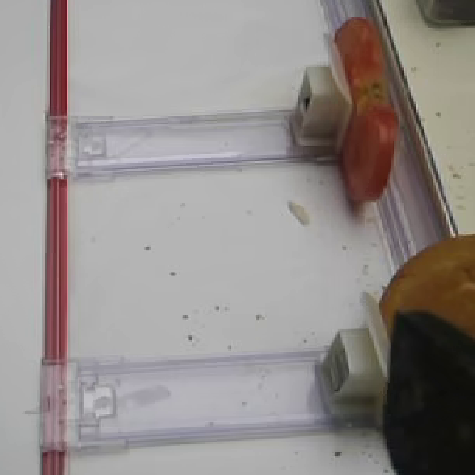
What would the tomato slice at (370, 138) measure tip to tip?
[a] 0.211 m
[b] 0.126 m
[c] 0.075 m
[d] 0.045 m
Answer: d
Depth reading at the tomato slice at (370, 138)?
[a] 0.351 m
[b] 0.182 m
Answer: a
